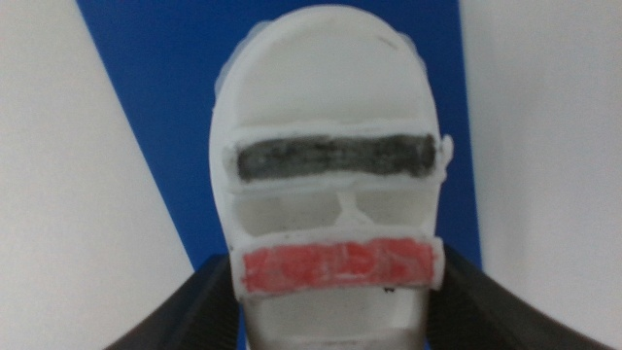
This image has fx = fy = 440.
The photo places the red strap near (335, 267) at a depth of 88 millimetres.
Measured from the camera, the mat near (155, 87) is 154 millimetres away.
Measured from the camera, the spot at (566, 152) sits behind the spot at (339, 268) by 87 millimetres.
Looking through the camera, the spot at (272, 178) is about 94 millimetres away.
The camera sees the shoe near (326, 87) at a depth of 97 millimetres.
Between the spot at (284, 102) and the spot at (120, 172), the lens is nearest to the spot at (284, 102).
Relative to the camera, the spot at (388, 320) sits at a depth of 93 millimetres.
